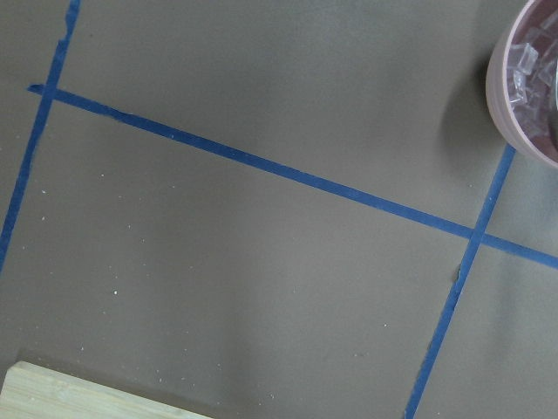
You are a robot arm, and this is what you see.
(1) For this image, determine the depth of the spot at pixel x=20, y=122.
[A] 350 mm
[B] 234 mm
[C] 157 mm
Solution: [A] 350 mm
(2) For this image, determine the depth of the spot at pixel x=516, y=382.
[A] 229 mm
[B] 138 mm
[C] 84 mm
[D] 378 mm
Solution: [D] 378 mm
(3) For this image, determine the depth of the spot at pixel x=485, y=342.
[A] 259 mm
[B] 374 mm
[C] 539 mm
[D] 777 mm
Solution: [B] 374 mm
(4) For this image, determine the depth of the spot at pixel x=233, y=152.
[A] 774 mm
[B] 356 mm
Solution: [B] 356 mm
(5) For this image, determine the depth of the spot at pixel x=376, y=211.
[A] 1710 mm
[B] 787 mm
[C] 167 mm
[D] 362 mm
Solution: [D] 362 mm
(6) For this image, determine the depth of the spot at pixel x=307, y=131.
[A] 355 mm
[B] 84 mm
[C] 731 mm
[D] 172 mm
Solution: [A] 355 mm
